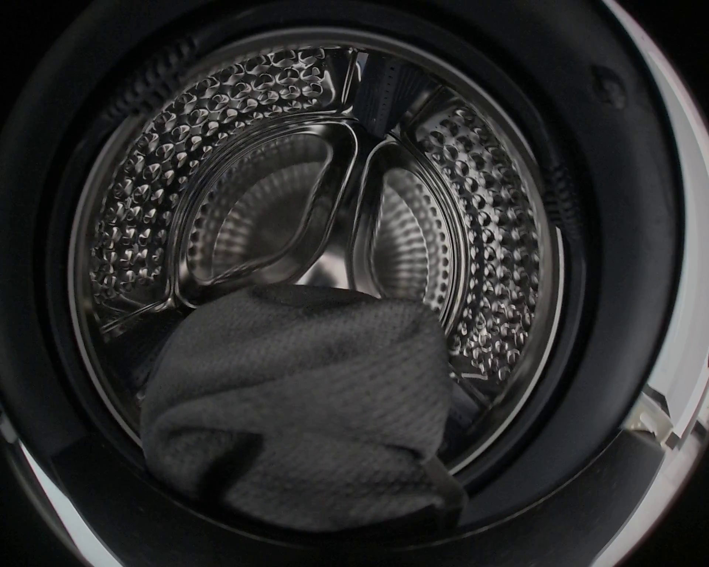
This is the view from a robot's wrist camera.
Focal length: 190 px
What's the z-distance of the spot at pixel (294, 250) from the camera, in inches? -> Depth: 10.2 in.
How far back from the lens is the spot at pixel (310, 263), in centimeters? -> Depth: 26.0 cm.
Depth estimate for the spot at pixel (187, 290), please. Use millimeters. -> That's 248 mm.
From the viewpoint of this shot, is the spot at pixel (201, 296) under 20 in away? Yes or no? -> yes
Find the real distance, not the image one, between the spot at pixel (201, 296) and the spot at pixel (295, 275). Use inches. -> roughly 6.5 in
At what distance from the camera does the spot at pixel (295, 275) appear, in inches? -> Somewhere near 10.2 in.
